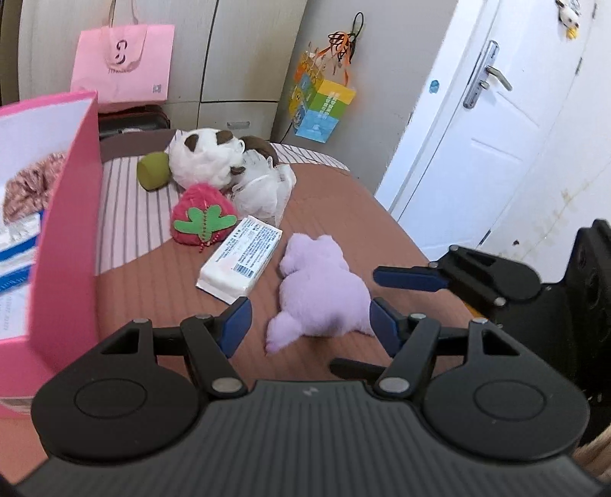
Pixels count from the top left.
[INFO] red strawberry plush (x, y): (x=202, y=218)
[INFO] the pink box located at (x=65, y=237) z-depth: 122 millimeters
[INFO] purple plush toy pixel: (x=321, y=291)
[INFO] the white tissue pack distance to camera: 228 millimeters
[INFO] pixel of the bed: Bed not visible
